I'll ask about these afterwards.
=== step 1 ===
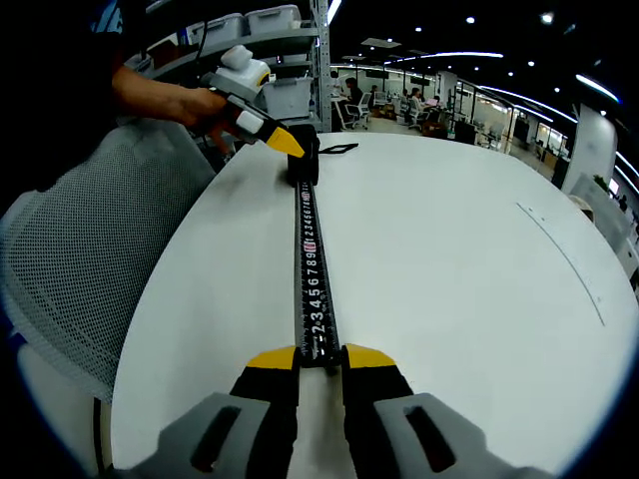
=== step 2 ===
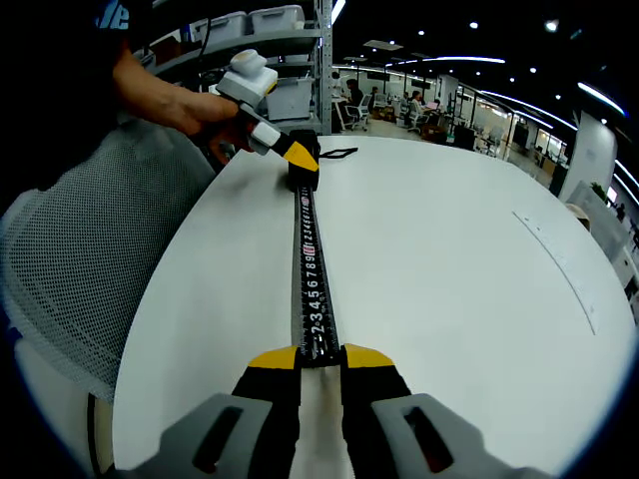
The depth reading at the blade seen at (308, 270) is 170 mm.
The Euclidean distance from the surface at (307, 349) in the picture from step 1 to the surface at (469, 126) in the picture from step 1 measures 5491 mm.
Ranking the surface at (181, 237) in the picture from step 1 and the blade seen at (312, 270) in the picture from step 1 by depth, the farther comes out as the surface at (181, 237) in the picture from step 1.
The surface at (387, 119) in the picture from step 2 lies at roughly 4895 mm from the camera.
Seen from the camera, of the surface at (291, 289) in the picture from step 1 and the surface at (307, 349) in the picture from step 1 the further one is the surface at (291, 289) in the picture from step 1.
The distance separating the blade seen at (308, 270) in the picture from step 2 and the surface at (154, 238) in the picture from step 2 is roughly 247 mm.
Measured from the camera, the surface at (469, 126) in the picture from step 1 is 3388 mm away.
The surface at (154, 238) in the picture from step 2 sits 237 mm from the camera.
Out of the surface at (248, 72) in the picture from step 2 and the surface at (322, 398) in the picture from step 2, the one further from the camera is the surface at (248, 72) in the picture from step 2.
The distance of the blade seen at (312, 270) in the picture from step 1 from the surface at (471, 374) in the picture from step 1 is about 148 mm.
